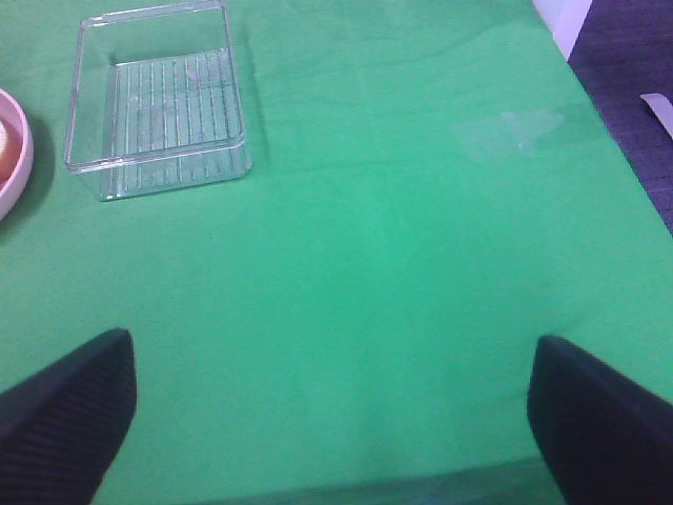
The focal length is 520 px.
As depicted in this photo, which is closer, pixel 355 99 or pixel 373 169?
pixel 373 169

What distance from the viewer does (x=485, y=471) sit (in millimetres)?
301

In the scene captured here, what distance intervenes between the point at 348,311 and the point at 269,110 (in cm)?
21.3

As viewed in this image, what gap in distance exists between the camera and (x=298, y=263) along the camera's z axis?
38.2cm

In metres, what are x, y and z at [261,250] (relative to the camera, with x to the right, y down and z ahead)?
(-0.056, 0.013, 0.389)

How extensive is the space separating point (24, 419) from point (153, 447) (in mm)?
262

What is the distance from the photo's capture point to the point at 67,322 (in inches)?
14.20

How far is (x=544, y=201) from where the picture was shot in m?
0.408

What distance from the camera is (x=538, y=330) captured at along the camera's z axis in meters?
0.347

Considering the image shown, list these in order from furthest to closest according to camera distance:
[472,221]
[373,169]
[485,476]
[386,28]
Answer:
[386,28] > [373,169] > [472,221] > [485,476]

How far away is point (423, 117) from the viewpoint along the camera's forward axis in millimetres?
465

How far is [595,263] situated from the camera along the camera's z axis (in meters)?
0.375

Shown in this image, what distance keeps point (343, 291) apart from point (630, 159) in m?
1.137

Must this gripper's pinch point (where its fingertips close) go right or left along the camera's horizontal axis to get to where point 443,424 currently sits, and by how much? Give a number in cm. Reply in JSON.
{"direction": "right", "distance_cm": 6.3}

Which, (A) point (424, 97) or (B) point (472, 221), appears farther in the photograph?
(A) point (424, 97)

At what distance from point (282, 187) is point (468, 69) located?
219 mm

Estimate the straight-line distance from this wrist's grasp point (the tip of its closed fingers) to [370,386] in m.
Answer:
0.219

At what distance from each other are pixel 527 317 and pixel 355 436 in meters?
0.138

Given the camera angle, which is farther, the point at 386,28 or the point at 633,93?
the point at 633,93

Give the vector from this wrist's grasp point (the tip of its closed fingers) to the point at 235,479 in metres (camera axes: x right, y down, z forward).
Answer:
(-0.058, 0.109, 0.182)

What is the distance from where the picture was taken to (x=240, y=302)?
365 mm

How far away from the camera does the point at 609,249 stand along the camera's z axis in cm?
38.1

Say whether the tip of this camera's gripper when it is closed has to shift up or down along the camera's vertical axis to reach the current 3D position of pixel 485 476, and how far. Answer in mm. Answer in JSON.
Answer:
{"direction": "down", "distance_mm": 105}

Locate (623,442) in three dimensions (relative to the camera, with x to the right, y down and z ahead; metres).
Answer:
(0.048, 0.035, 0.089)

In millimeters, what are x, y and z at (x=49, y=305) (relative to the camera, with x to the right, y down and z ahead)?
(-199, 50, 368)

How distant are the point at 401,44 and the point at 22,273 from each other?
0.389 metres

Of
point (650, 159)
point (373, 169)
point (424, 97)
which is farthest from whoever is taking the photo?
point (650, 159)
